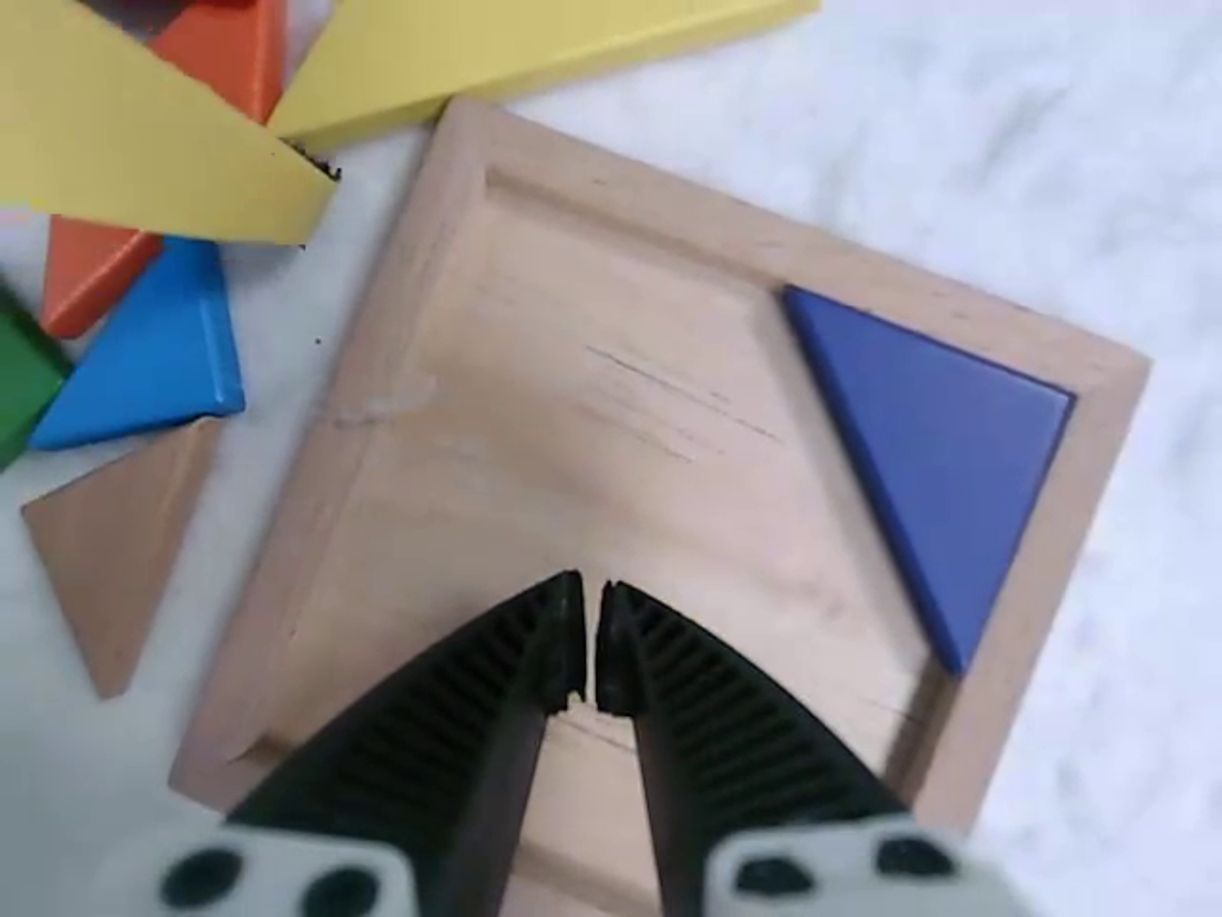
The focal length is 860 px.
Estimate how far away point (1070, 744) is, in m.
0.139
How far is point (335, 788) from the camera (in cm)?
8.3
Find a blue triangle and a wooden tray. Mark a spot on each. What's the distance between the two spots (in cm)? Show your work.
Blue triangle: pixel (951, 434), depth ≈ 13.5 cm
Wooden tray: pixel (569, 386), depth ≈ 14.1 cm
Gap in the image plane ≈ 6.1 cm
Depth gap = 14.1 - 13.5 = 0.6 cm
Straight-line distance = sqrt(gap in the image plane^2 + depth gap^2) = sqrt(6.1^2 + 0.6^2) = 6.1 cm
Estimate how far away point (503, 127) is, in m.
0.139
